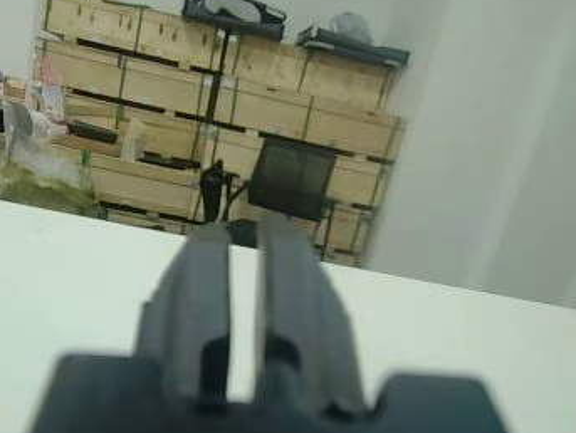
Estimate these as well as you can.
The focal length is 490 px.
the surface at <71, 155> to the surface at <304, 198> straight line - 4.3ft
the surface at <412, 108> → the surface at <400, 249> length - 2.6ft
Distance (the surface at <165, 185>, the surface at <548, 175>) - 7.0ft
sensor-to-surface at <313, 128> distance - 10.2ft
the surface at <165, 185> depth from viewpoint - 9.3ft
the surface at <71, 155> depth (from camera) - 8.8ft
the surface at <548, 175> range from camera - 9.5ft
